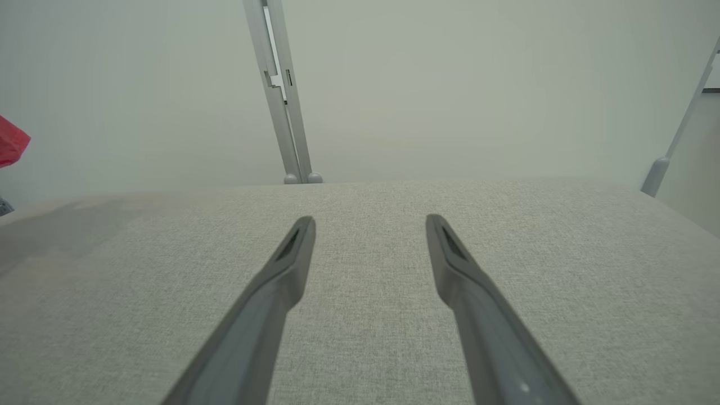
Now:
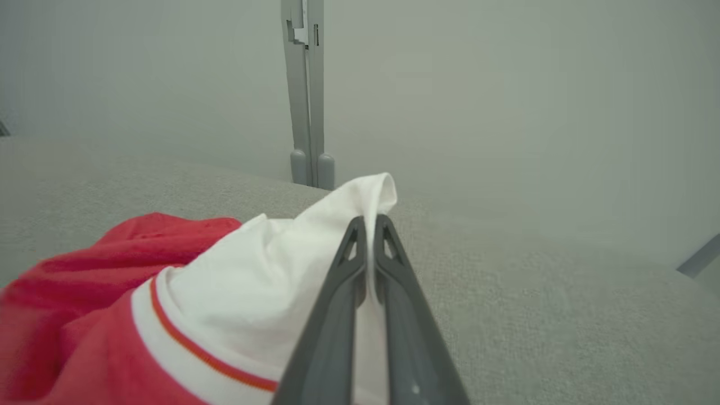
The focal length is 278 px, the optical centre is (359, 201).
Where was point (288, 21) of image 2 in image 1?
[265, 72]
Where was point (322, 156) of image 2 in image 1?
[310, 175]
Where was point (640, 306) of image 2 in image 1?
[564, 195]
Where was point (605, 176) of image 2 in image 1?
[542, 138]
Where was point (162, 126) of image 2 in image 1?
[166, 180]
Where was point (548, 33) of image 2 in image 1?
[461, 41]
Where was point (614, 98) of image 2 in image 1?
[525, 76]
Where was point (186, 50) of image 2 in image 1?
[183, 110]
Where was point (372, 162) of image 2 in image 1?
[354, 171]
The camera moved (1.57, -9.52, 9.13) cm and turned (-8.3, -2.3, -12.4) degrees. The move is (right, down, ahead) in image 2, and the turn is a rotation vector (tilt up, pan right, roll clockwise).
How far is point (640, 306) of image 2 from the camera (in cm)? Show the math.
Same point in image 1: (564, 195)
Lens distortion: too large to triangulate
Estimated depth ≈ 24.1 cm
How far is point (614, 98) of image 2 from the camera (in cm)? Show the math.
Same point in image 1: (525, 76)
Lens distortion: too large to triangulate
Estimated depth ≈ 45.8 cm
